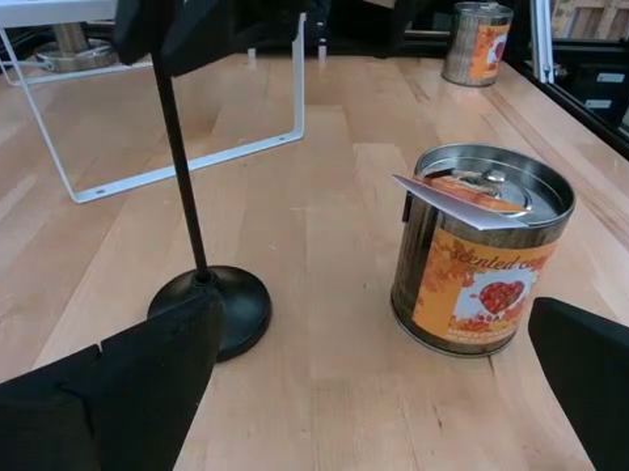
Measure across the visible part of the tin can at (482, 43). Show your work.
Physical size ≈ 7.1 cm
Edges: (451, 38), (504, 48)
Size in the image = √((504 - 451)² + (48 - 38)²) = 54 px
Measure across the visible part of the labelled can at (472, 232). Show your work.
Physical size ≈ 11.4 cm
Edges: (421, 342), (511, 150)
Size in the image = √((511 - 421)² + (342 - 150)²) = 212 px
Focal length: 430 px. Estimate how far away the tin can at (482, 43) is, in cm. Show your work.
Depth = focal length · physical size / size in the image = 430 · 7.1 / 54 = 56.5 cm
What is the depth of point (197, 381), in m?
0.093
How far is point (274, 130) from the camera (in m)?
0.446
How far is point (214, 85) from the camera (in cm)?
54.4
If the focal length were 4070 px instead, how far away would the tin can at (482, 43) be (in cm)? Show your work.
Depth = focal length · physical size / size in the image = 4070 · 7.1 / 54 = 535.1 cm
